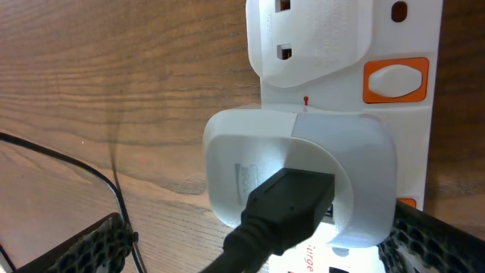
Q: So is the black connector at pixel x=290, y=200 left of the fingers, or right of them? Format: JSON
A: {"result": "right"}
